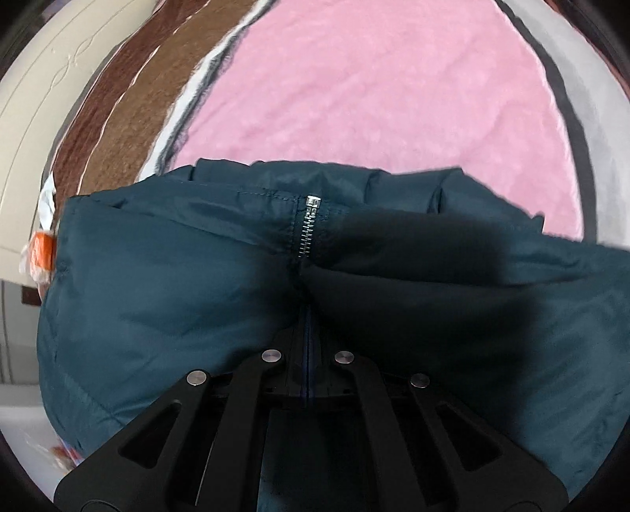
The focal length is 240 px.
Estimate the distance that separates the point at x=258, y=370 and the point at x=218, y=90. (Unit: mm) 252 millimetres
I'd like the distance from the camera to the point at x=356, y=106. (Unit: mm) 145 millimetres
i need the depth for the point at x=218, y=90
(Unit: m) 0.194 metres
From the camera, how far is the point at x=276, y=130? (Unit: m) 0.170 metres
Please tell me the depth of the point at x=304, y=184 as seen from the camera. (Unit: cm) 13.6 centimetres
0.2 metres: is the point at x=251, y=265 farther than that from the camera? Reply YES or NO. NO
